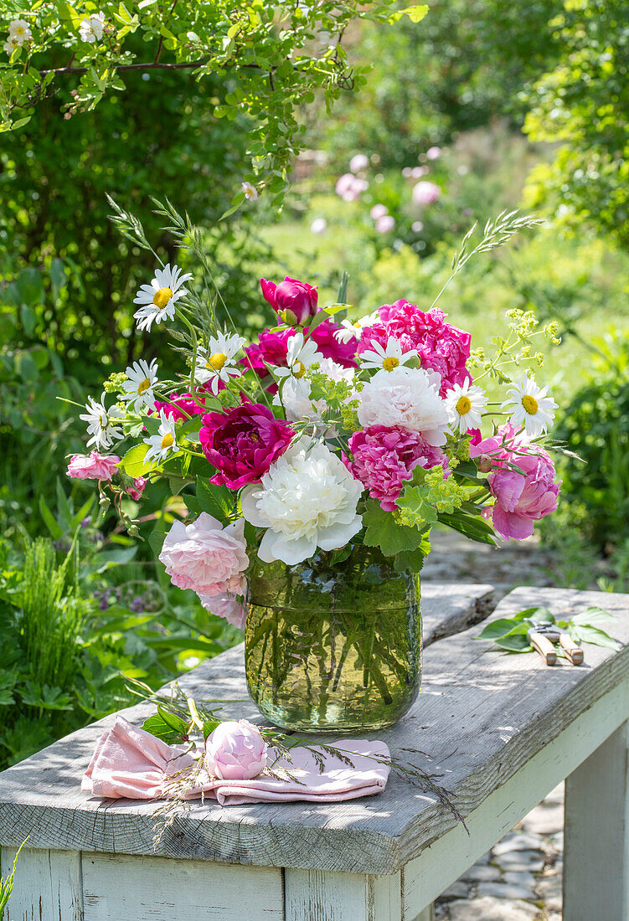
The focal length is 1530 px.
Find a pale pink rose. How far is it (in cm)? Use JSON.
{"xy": [206, 555], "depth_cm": 136.3}
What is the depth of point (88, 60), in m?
1.687
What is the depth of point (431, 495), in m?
1.290
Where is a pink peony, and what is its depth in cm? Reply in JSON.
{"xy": [515, 485], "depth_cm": 139.0}
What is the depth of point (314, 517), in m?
1.321
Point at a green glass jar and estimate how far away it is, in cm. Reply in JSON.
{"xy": [333, 641], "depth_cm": 142.1}
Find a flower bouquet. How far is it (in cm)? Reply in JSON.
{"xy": [322, 471], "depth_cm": 132.5}
